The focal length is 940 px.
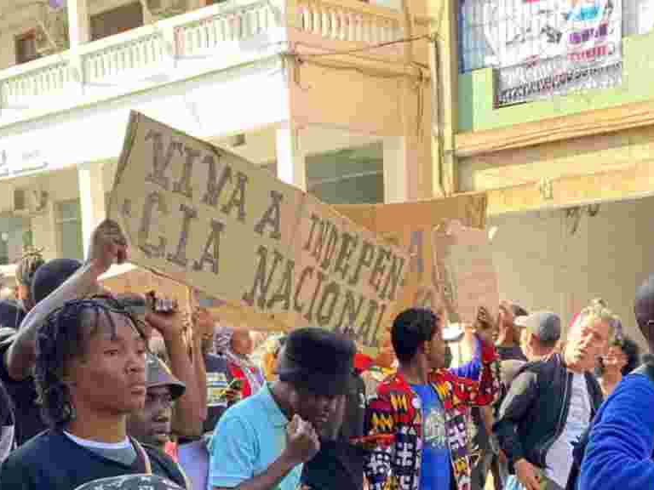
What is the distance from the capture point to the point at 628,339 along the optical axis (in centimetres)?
591

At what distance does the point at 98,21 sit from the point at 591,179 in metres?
9.85

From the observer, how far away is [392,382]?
4.04 m

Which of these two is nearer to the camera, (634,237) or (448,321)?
(448,321)

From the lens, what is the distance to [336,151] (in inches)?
573

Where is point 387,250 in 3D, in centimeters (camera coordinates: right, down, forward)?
(31, 3, 481)

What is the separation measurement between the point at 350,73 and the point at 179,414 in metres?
9.62

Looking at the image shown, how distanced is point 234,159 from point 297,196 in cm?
42

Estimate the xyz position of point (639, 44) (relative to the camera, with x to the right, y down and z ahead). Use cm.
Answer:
(369, -236, 1121)

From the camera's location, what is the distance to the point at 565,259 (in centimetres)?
1367

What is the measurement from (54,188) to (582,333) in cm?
1586

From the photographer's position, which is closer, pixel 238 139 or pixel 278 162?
pixel 278 162

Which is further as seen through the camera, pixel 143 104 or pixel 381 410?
pixel 143 104

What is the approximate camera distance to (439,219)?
5538mm

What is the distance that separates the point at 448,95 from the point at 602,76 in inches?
83.8

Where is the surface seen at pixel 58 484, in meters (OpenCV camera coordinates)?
(-0.53, 0.47, 1.83)

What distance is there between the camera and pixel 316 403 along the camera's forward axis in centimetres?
309

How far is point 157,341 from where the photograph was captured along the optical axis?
162 inches

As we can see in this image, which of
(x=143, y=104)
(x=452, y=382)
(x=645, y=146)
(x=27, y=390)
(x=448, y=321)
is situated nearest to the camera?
(x=27, y=390)

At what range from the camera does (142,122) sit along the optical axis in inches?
145

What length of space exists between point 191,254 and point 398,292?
4.51ft

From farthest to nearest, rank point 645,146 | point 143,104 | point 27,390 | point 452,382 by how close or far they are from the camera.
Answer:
point 143,104, point 645,146, point 452,382, point 27,390

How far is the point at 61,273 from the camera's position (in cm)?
343
